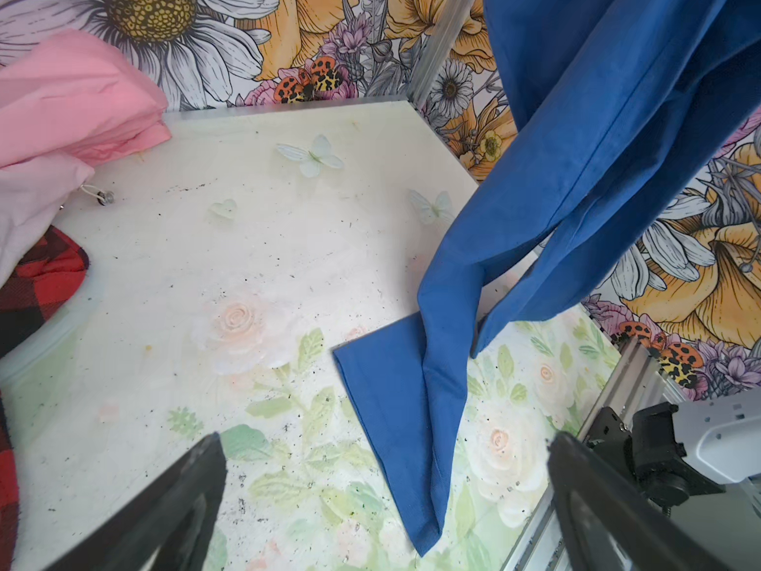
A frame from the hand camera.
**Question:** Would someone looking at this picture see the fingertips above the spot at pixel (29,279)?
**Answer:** no

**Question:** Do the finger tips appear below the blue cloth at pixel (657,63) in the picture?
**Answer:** yes

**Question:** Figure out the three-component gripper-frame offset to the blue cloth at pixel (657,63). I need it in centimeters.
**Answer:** 16.9 right, 10.2 up, 17.3 forward

